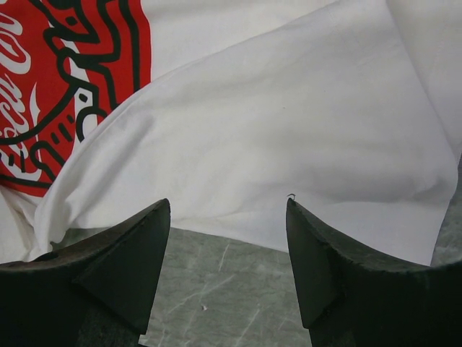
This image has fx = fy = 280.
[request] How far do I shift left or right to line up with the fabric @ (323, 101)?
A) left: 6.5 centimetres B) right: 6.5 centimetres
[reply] B)
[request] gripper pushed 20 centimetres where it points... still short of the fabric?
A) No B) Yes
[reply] A)
